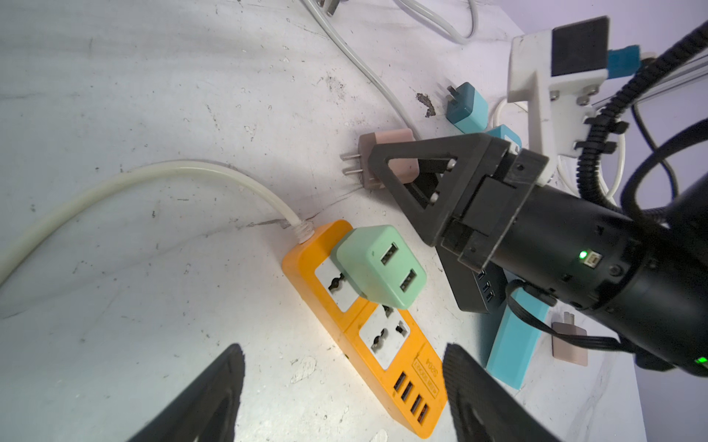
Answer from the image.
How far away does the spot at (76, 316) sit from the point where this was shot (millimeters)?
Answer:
124 millimeters
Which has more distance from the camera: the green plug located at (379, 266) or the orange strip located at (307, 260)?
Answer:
the orange strip
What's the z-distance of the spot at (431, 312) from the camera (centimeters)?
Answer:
24.1 centimeters
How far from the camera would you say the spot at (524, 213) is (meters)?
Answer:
0.143 meters
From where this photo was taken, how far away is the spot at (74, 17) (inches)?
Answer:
5.6 inches
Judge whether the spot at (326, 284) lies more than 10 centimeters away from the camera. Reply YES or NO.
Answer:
YES
